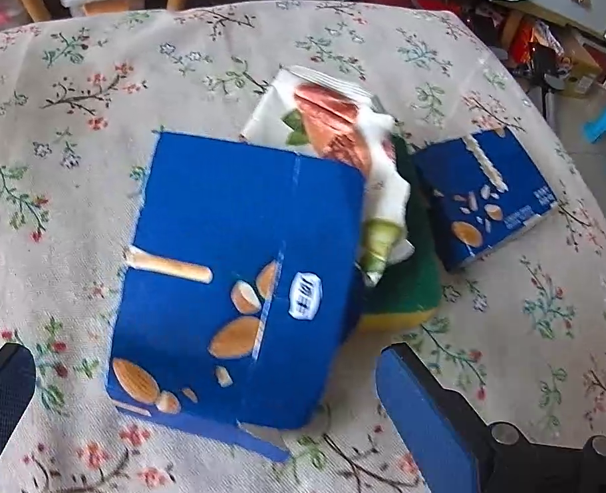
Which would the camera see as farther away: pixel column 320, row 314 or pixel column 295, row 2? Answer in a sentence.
Pixel column 295, row 2 is the more distant one.
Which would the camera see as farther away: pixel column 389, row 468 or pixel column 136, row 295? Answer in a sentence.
Pixel column 389, row 468 is the more distant one.
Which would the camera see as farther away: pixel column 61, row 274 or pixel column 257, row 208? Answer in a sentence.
Pixel column 61, row 274 is the more distant one.
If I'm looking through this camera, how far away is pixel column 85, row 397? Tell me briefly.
Looks like 137 mm.
